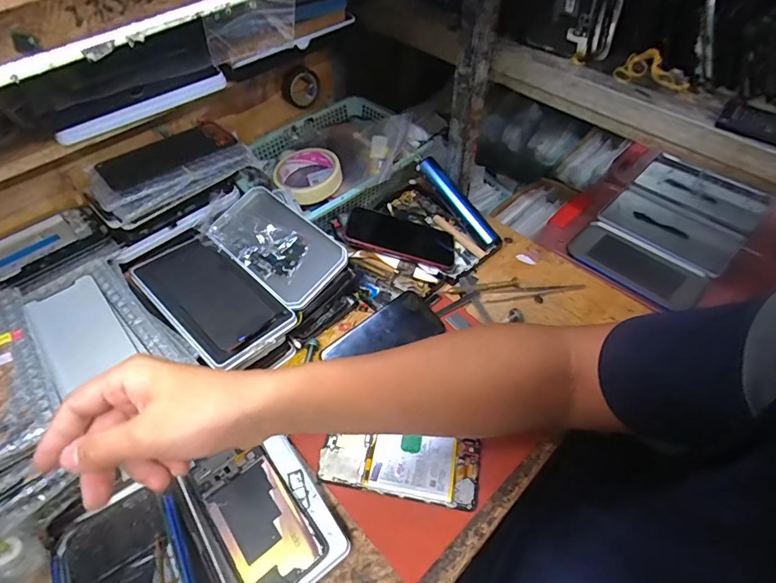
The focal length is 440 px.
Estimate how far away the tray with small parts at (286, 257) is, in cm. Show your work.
Edge pixels: (233, 203), (326, 286)
Real size ≈ 15.0 cm
Size in the image = √((326 − 233)² + (286 − 203)²) = 125 px
Depth = focal length × real size / size in the image = 440 × 15.0 / 125 = 52.8 cm
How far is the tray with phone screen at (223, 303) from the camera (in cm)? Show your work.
Edge pixels: (169, 251), (265, 354)
Real size ≈ 15.8 cm
Size in the image = √((265 − 169)² + (354 − 251)²) = 141 px
Depth = focal length × real size / size in the image = 440 × 15.8 / 141 = 49.3 cm
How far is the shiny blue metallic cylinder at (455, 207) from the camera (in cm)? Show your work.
Edge pixels: (422, 159), (494, 246)
Real size ≈ 15.9 cm
Size in the image = √((494 − 422)² + (246 − 159)²) = 113 px
Depth = focal length × real size / size in the image = 440 × 15.9 / 113 = 61.9 cm
